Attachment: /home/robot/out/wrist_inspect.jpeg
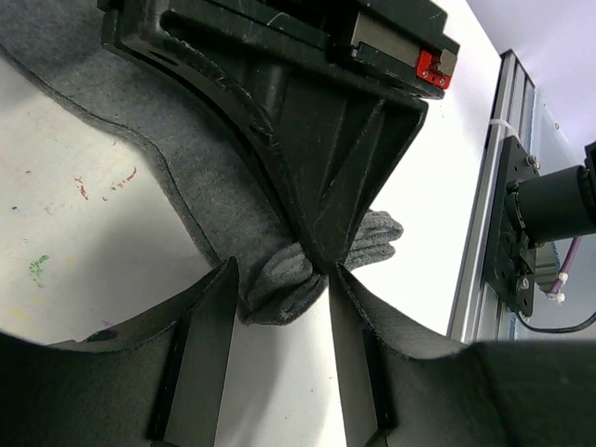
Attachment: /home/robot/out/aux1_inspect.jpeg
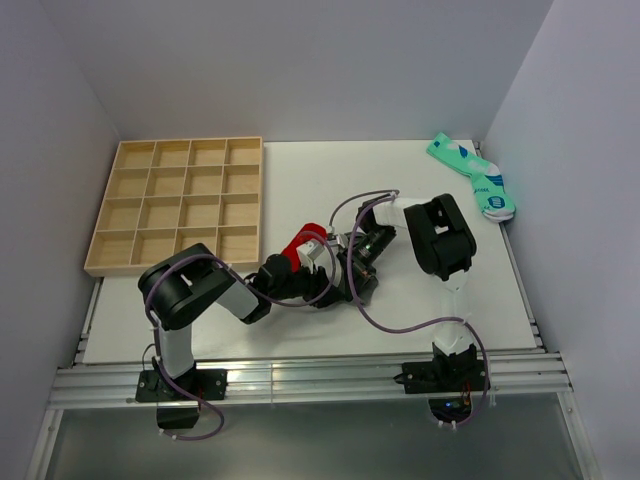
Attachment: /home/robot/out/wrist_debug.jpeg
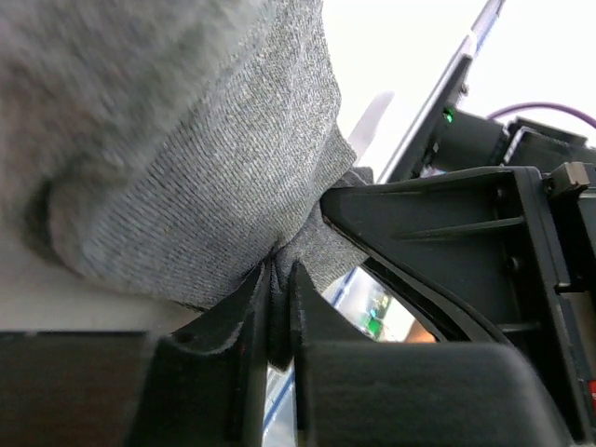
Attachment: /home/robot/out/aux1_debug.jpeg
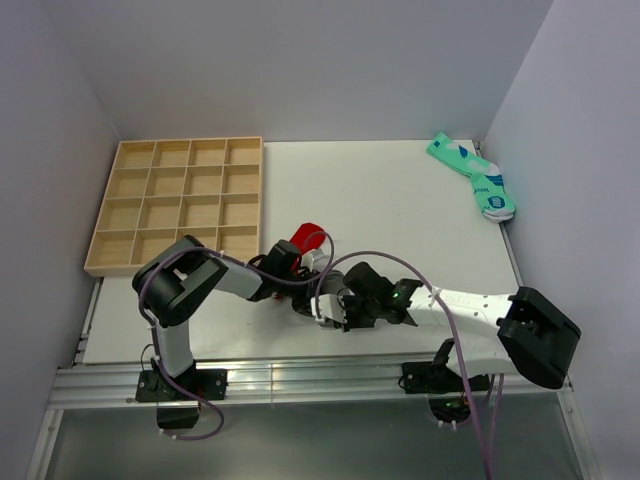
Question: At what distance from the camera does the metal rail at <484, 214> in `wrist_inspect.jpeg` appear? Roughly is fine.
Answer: 0.33 metres

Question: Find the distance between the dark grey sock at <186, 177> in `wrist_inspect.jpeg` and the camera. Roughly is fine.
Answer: 0.16 metres

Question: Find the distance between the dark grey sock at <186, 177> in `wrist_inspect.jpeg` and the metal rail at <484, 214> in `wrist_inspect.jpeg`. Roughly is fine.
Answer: 0.27 metres

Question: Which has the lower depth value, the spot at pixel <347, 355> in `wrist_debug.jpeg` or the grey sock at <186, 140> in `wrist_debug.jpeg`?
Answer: The spot at pixel <347, 355> in `wrist_debug.jpeg`

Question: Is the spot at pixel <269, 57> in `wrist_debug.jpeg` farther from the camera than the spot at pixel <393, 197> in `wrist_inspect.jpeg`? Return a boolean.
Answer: False

